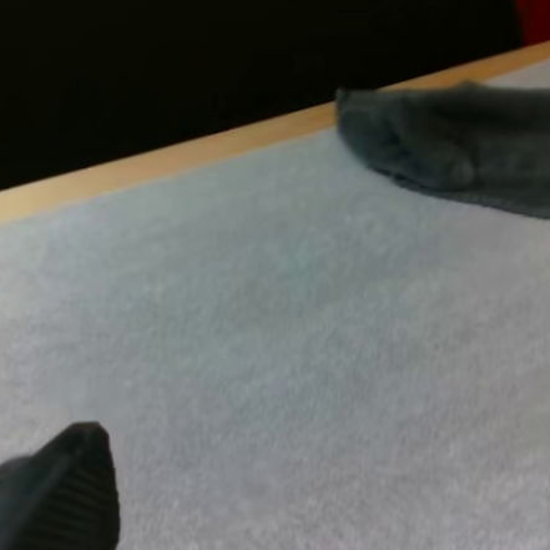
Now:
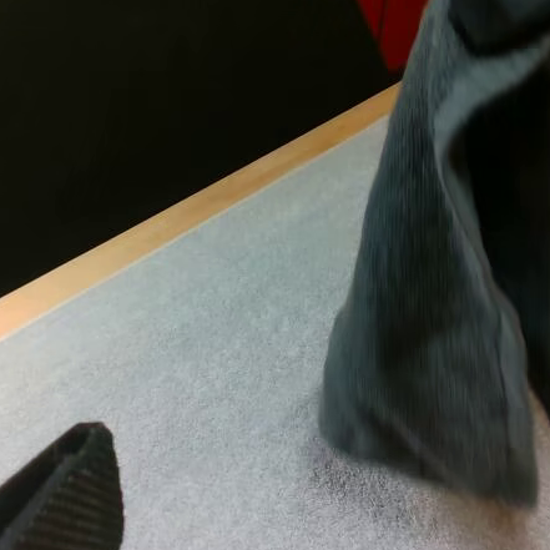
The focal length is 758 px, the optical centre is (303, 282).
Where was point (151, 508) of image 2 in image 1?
[219, 346]
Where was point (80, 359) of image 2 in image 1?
[181, 221]
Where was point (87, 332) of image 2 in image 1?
[192, 201]
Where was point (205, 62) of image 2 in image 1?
[348, 12]
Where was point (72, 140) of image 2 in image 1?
[210, 59]
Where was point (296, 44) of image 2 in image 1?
[439, 13]
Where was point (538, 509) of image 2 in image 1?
out of view
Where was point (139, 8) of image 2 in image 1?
out of view
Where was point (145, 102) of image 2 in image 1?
[284, 38]
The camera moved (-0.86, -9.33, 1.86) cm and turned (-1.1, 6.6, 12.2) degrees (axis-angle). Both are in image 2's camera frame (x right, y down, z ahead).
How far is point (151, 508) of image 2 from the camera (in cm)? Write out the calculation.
In image 1: (219, 346)
Lens distortion: small
Corrected for the turn = (219, 346) rotated by (1.1, -6.6, -12.2) degrees = (144, 358)
Parallax in y = 358 - 508 = -150 px
Pixels from centre = 358 - 282 = 76 px
Depth = (focal length * move down - pixels from centre * move ahead) / parallax = (758 * (-9.33) - 76 * 1.86) / (-150) = (-7072.14 - 141.36) / (-150) = -7213.5 / (-150) = 48.1 cm
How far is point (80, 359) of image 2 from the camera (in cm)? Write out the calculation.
In image 1: (181, 221)
Lens distortion: small
Corrected for the turn = (181, 221) rotated by (1.1, -6.6, -12.2) degrees = (78, 242)
Parallax in y = 242 - 359 = -117 px
Pixels from centre = 242 - 282 = -40 px
Depth = (focal length * move down - pixels from centre * move ahead) / parallax = (758 * (-9.33) - (-40) * 1.86) / (-117) = (-7072.14 - (-74.4)) / (-117) = -6997.74 / (-117) = 59.8 cm
